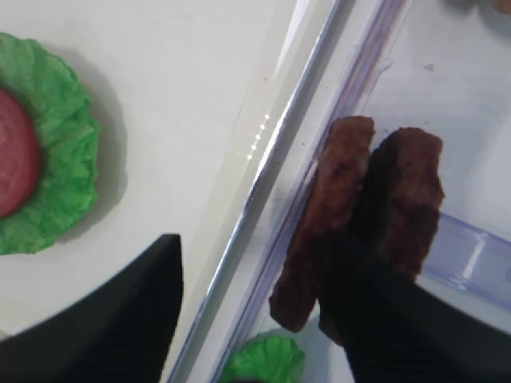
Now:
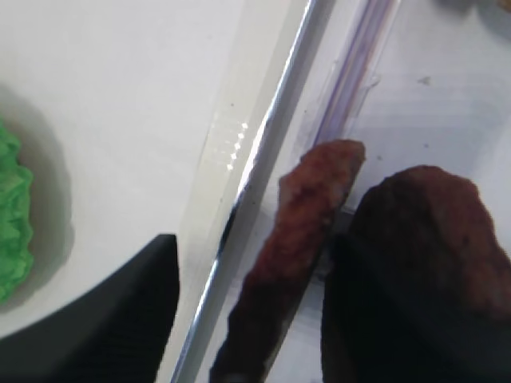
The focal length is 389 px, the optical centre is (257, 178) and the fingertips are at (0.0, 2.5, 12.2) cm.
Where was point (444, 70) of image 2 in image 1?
[447, 60]
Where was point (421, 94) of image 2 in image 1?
[427, 79]
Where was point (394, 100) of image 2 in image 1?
[403, 82]
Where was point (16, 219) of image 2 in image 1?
[86, 160]
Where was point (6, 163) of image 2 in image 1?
[81, 114]
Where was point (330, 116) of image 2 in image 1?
[348, 92]
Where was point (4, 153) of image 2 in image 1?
[80, 106]
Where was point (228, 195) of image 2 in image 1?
[257, 157]
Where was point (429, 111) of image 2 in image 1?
[432, 93]
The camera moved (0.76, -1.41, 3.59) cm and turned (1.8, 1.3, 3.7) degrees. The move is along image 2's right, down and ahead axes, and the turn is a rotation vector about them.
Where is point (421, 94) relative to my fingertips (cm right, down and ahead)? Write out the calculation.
In image 1: (427, 79)
Lens distortion: small, but the point shifts too little to triangulate reliably
Estimated depth: about 16.8 cm
Right of the camera = (x - centre x) * depth / focal length = (421 - 257) * 16.8 / 389 = 7.1 cm
Down from the camera = (y - centre y) * depth / focal length = (94 - 178) * 16.8 / 389 = -3.6 cm
From the fingertips = (right, down, depth) - fingertips = (7.1, -3.6, 16.8) - (0.0, 2.5, 12.2) = (7.1, -6.1, 4.6) cm
Between the fingers? no
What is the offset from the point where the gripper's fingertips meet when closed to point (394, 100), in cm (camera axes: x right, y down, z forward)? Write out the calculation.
In image 1: (403, 82)
Lens distortion: small
With the camera's turn undone = (403, 82) rotated by (-1.8, -1.3, -3.7) degrees = (386, 87)
Parallax in y = 87 - 100 = -13 px
Pixels from centre = 87 - 178 = -91 px
Depth = (focal length * move down - pixels from centre * move ahead) / parallax = (389 * (-1.41) - (-91) * 3.59) / (-13) = (-548.49 - (-326.69)) / (-13) = -221.8 / (-13) = 17.1 cm
Right of the camera = (x - centre x) * depth / focal length = (394 - 257) * 17.1 / 389 = 6.0 cm
Down from the camera = (y - centre y) * depth / focal length = (100 - 178) * 17.1 / 389 = -3.4 cm
From the fingertips = (right, down, depth) - fingertips = (6.0, -3.4, 17.1) - (0.0, 2.5, 12.2) = (6.0, -5.9, 4.9) cm
Between the fingers? no
